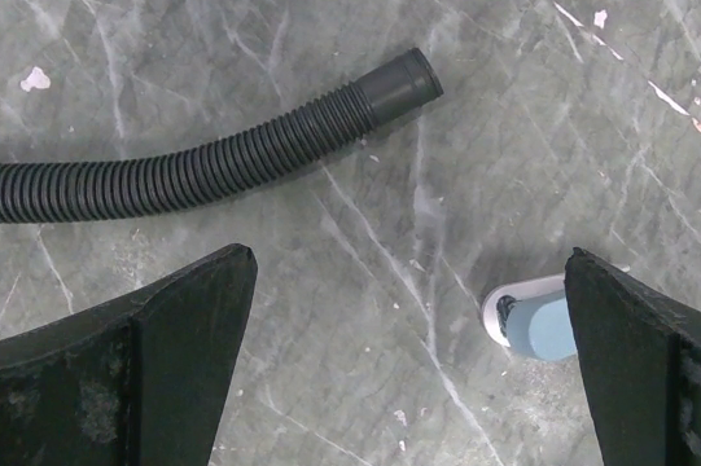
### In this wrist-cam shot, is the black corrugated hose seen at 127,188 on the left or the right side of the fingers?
left

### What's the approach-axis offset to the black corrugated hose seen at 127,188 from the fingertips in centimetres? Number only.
6.3

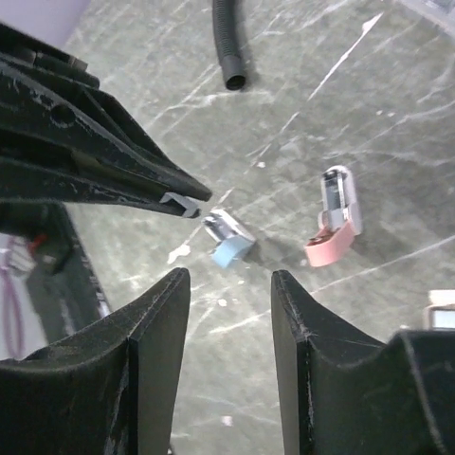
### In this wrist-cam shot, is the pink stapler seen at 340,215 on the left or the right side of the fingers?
right

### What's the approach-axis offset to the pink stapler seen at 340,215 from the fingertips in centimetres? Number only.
14.0

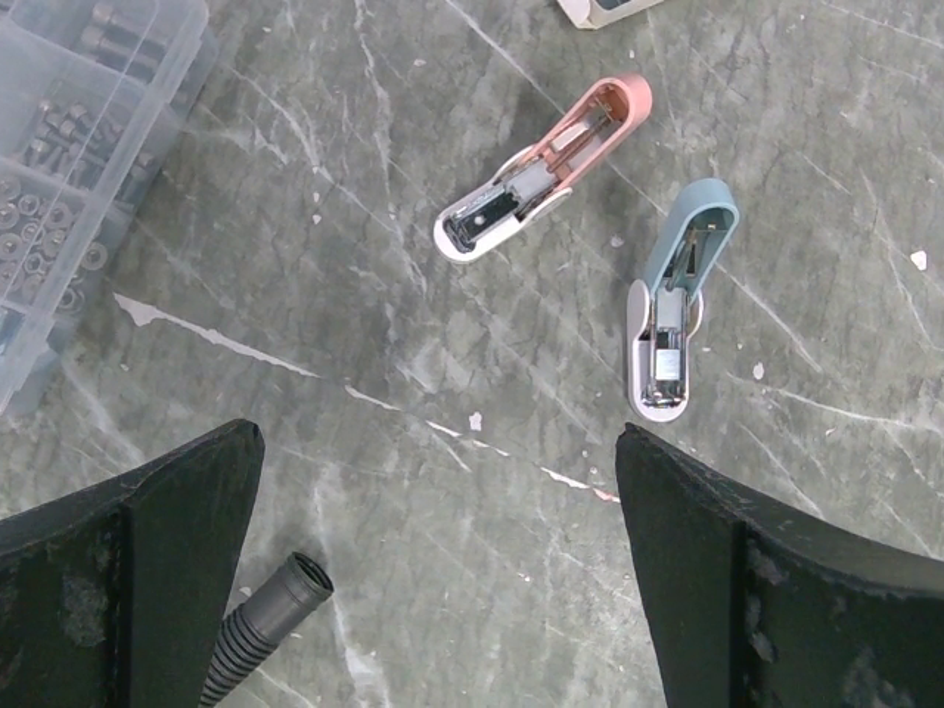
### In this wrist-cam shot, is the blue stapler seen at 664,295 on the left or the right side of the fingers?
right

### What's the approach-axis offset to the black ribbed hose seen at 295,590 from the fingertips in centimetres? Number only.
1.0

